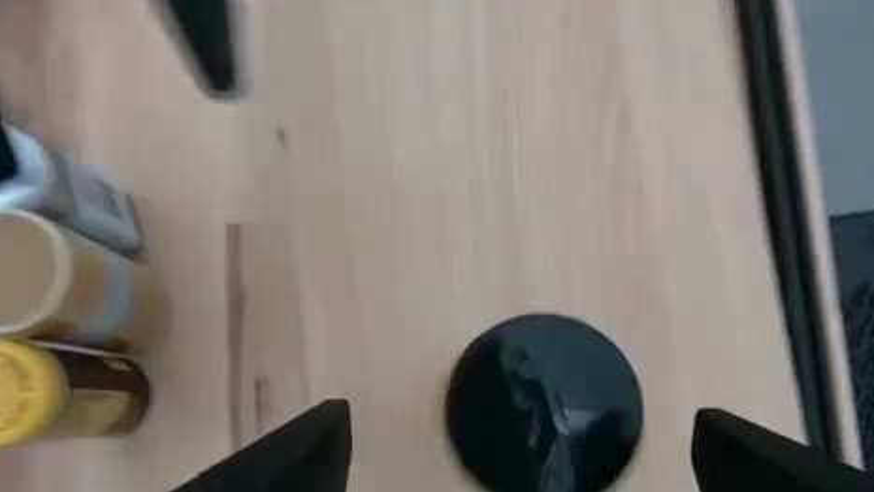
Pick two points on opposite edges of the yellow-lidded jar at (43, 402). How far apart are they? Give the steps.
Actual size ≈ 4.1 cm
Endpoints: (43, 347), (43, 436)
Size in pixels = 436 - 347 = 89 px
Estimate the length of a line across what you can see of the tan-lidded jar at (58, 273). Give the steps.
Actual size ≈ 5.2 cm
Endpoints: (47, 338), (66, 229)
Size in pixels = sqrt((66 - 47)^2 + (338 - 229)^2) = 111 px
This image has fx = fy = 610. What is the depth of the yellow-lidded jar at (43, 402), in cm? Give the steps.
Depth = focal length * actual size / size in pixels = 610 * 4.1 / 89 = 28.1 cm
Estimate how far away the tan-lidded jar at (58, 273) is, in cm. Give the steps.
Depth = focal length * actual size / size in pixels = 610 * 5.2 / 111 = 28.6 cm
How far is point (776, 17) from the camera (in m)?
0.413
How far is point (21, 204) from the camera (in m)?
0.287
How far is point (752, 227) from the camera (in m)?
0.260
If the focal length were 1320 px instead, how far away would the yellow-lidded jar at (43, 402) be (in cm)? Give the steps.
Depth = focal length * actual size / size in pixels = 1320 * 4.1 / 89 = 60.8 cm
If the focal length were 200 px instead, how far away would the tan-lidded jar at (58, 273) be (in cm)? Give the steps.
Depth = focal length * actual size / size in pixels = 200 * 5.2 / 111 = 9.4 cm
